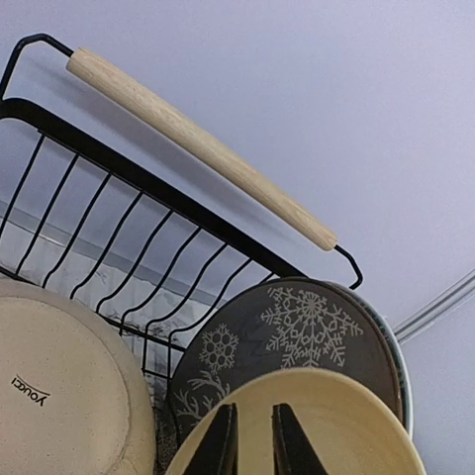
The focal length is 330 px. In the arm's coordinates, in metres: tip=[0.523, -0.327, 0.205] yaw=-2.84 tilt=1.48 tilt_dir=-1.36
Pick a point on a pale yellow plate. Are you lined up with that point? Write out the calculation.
Pale yellow plate: at (357, 437)
Going straight down, the gripper lands: below the image
Gap right in the image ~ 0.050 m
Gap up in the image ~ 0.004 m
Image right, in the arm's axes = (cos(yaw), sin(yaw)) = (cos(-2.84), sin(-2.84)) = (-0.955, -0.297)
Image up, in the arm's axes = (-sin(yaw), cos(yaw)) = (0.297, -0.955)
Move = gap right * image right + gap up * image up = 0.050 * (-0.955, -0.297) + 0.004 * (0.297, -0.955) = (-0.047, -0.019) m
Target = tip + move = (0.523, -0.327) + (-0.047, -0.019) = (0.476, -0.346) m
Length of the move = sqrt((-0.047)**2 + (-0.019)**2) = 0.051 m
Lined up (within 0.02 m)? 0.051 >= 0.02, so no
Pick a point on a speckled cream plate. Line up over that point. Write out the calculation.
Speckled cream plate: at (39, 390)
Going straight down, the gripper lands: below the image
Gap right in the image ~ -0.048 m
Gap up in the image ~ 0.040 m
Image right, in the arm's axes = (cos(yaw), sin(yaw)) = (cos(-2.84), sin(-2.84)) = (-0.955, -0.297)
Image up, in the arm's axes = (-sin(yaw), cos(yaw)) = (0.297, -0.955)
Move = gap right * image right + gap up * image up = -0.048 * (-0.955, -0.297) + 0.040 * (0.297, -0.955) = (0.058, -0.024) m
Target = tip + move = (0.523, -0.327) + (0.058, -0.024) = (0.581, -0.351) m
Length of the move = sqrt(0.058**2 + (-0.024)**2) = 0.063 m
Lined up before moving (within 0.02 m)? 0.063 >= 0.02, so no
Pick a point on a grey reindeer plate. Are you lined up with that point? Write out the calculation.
Grey reindeer plate: at (296, 322)
Going straight down, the gripper lands: below the image
Gap right in the image ~ 0.070 m
Gap up in the image ~ 0.115 m
Image right, in the arm's axes = (cos(yaw), sin(yaw)) = (cos(-2.84), sin(-2.84)) = (-0.955, -0.297)
Image up, in the arm's axes = (-sin(yaw), cos(yaw)) = (0.297, -0.955)
Move = gap right * image right + gap up * image up = 0.070 * (-0.955, -0.297) + 0.115 * (0.297, -0.955) = (-0.033, -0.131) m
Target = tip + move = (0.523, -0.327) + (-0.033, -0.131) = (0.490, -0.458) m
Length of the move = sqrt((-0.033)**2 + (-0.131)**2) = 0.135 m
Lined up (within 0.02 m)? 0.135 >= 0.02, so no
